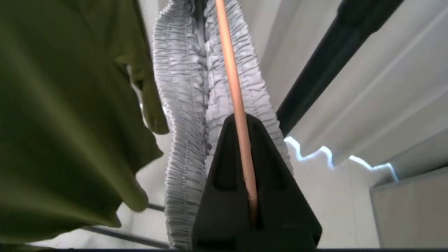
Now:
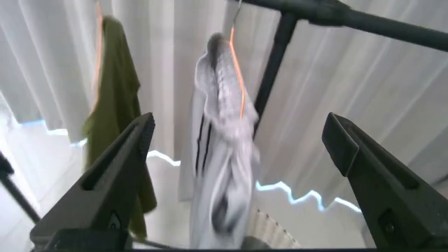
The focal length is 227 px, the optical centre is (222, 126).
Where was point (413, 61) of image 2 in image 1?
out of view
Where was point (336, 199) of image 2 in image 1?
[350, 157]
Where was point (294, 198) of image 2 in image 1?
[302, 155]
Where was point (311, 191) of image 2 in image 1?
[322, 147]
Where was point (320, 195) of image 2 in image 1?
[332, 152]
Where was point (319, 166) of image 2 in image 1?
[337, 126]
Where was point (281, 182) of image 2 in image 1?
[289, 137]
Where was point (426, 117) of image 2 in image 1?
out of view
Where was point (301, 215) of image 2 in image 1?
[308, 173]
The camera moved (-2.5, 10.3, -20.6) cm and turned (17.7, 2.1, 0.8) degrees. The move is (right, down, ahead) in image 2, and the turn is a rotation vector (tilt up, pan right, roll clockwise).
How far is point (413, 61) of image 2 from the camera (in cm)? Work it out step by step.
Match in image 1: out of view, so can't triangulate
Depth by eye ≈ 83.6 cm
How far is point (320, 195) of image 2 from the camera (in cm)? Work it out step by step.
Match in image 1: (332, 152)
Lens distortion: small
With the camera's turn undone = (332, 152) rotated by (-17.7, -2.1, -0.8) degrees = (332, 225)
Shift in y = 225 - 195 = 30 px
Pixels from centre = 225 - 126 = 99 px
Depth = (focal length * move down - pixels from centre * move ahead) / shift = (227 * 10.3 - 99 * (-20.6)) / 30 = (2338.1 - (-2039.4)) / 30 = 4377.5 / 30 = 145.9 cm
